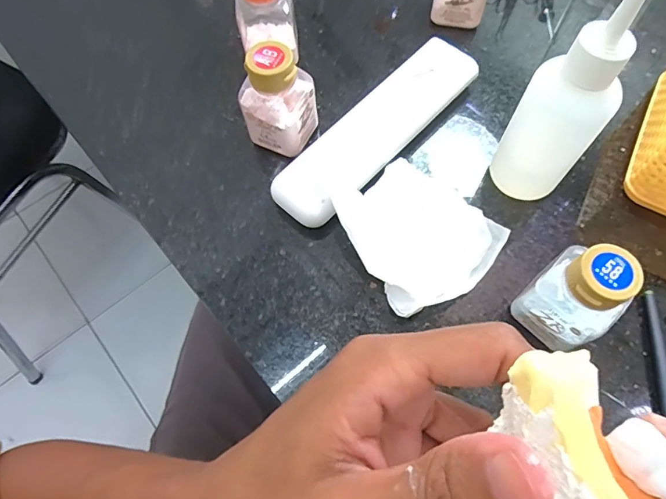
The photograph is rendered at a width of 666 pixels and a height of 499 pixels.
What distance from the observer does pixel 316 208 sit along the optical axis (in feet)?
0.933

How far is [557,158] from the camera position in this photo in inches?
10.09

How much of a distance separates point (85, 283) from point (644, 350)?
1.129 metres

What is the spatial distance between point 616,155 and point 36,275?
1.129 m

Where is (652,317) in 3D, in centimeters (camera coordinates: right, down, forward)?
(19.5, 4.2, 26.2)

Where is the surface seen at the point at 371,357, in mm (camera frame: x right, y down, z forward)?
(12, 34, 138)

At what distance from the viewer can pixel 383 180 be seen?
0.988ft

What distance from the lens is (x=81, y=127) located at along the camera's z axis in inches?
13.47

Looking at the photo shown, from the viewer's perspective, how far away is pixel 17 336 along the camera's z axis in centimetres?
107.4

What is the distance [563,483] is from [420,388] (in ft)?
0.158

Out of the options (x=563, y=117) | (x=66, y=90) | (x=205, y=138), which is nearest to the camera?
(x=563, y=117)

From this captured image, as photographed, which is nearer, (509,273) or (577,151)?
(577,151)

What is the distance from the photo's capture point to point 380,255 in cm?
27.6

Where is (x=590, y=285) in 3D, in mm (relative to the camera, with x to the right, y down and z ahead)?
(122, 17, 204)

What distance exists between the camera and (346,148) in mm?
306

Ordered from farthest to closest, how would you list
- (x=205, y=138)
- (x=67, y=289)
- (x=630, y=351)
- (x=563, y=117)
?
(x=67, y=289) > (x=205, y=138) > (x=630, y=351) > (x=563, y=117)

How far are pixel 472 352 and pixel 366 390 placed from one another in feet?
0.112

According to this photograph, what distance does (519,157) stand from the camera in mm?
274

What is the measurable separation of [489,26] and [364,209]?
1.330ft

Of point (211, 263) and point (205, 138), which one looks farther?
point (205, 138)

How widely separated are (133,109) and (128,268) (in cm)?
84.0

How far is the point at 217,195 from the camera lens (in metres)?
0.311

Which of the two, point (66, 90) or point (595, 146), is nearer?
point (595, 146)
